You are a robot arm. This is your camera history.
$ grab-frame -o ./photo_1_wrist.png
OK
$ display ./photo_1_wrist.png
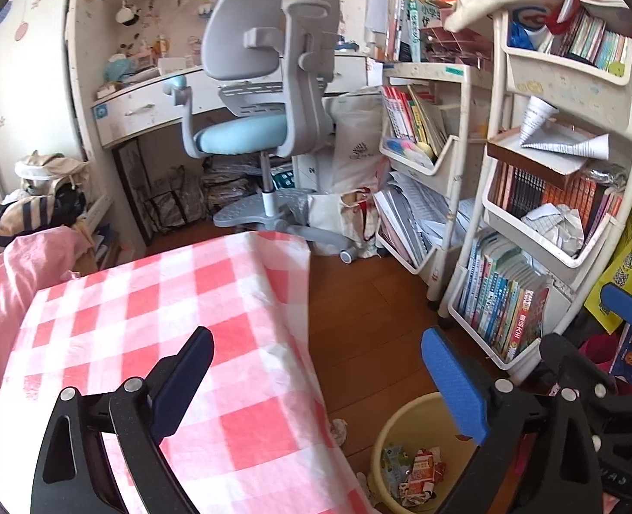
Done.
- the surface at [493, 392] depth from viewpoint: 6.2 cm
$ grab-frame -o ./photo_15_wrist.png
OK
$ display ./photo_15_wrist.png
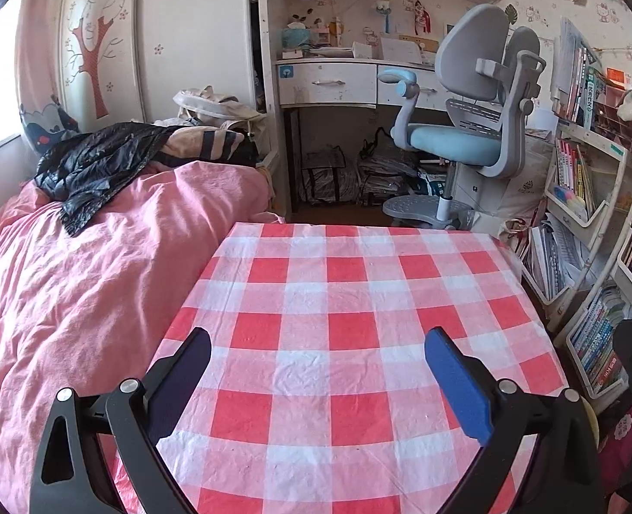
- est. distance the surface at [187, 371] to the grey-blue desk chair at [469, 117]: 81.6 cm
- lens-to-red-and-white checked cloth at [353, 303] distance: 33.4 cm
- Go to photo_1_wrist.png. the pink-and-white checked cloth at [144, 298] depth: 31.2 cm
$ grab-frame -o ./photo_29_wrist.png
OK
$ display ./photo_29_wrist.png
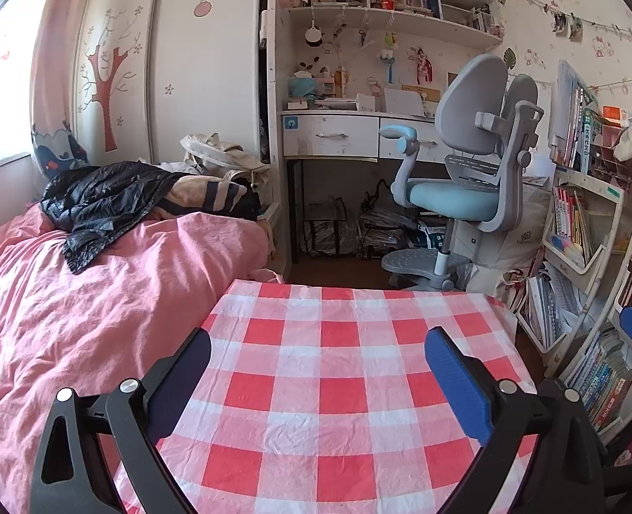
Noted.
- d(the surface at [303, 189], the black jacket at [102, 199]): 125.5 cm
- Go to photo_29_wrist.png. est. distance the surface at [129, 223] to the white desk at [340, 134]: 86.7 cm
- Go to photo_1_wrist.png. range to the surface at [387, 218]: 81.3 cm
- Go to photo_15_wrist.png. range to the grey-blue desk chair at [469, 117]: 58.2 cm
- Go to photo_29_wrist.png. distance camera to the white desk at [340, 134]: 103.8 cm
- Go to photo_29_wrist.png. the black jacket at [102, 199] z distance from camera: 58.4 cm
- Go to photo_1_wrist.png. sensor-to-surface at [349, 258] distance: 98.8 cm
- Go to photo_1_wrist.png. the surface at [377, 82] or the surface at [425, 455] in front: The surface at [425, 455]
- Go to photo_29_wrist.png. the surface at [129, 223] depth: 53.7 cm
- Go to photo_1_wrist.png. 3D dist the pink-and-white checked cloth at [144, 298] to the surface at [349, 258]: 76.9 cm
